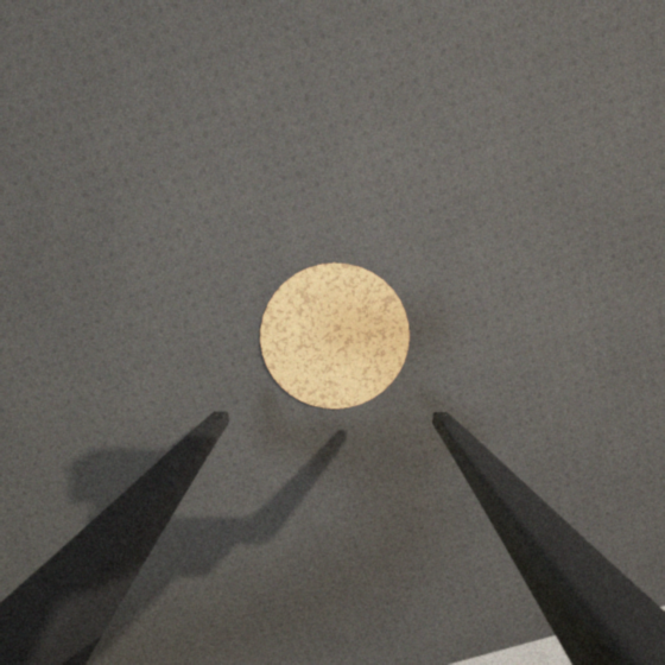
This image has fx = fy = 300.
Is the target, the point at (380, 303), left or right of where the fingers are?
Right, as far as I can tell.
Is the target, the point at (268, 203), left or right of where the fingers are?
Left, as far as I can tell.
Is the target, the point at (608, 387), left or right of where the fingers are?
Right, as far as I can tell.
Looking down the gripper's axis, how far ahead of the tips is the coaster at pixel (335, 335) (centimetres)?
Approximately 6.2 centimetres.
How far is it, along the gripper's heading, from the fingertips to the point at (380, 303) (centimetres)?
About 6.3 centimetres, forward only.
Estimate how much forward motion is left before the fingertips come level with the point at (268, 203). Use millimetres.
Around 68 millimetres to go.
